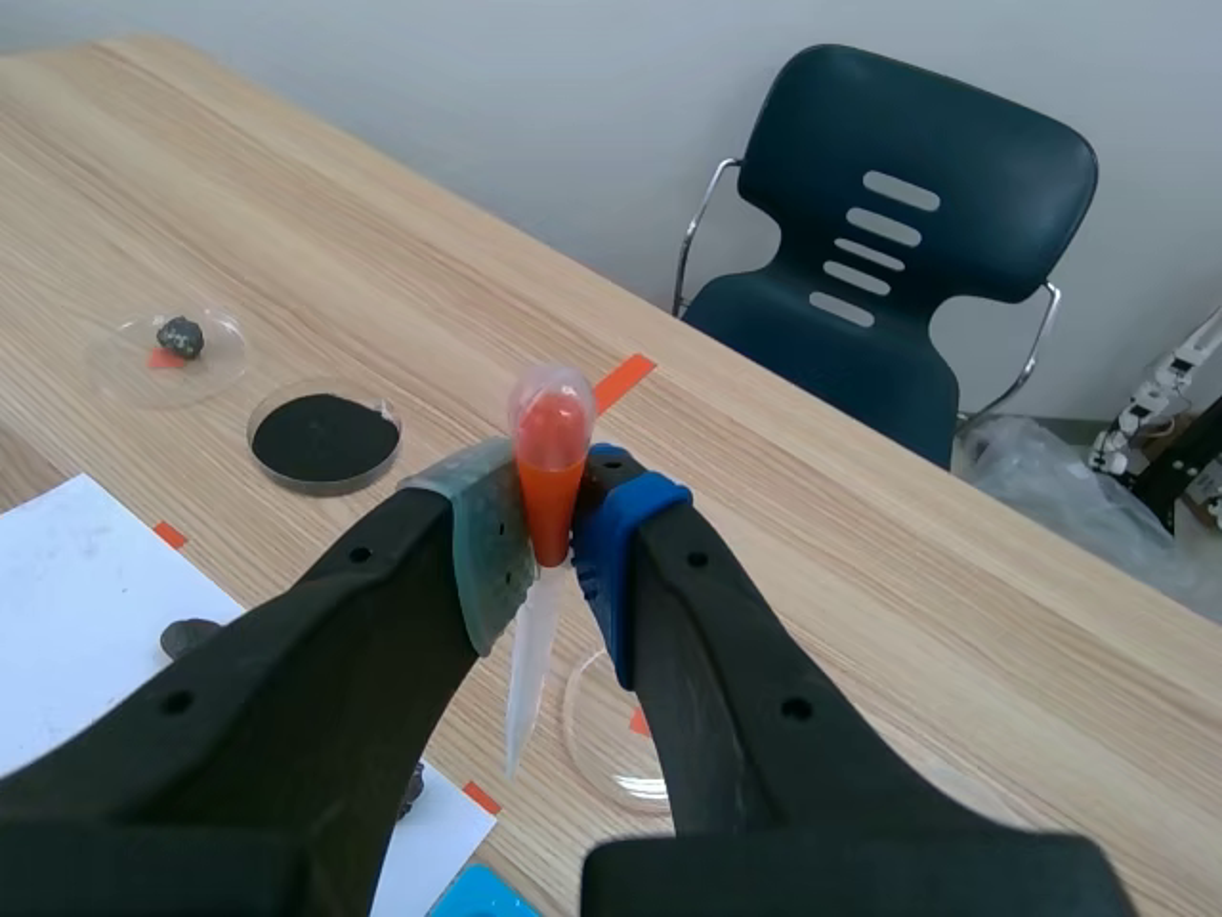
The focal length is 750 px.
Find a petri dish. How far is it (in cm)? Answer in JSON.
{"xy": [608, 744], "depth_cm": 36.5}
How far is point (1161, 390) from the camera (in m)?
1.458
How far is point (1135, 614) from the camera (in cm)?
49.5
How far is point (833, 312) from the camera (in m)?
1.159
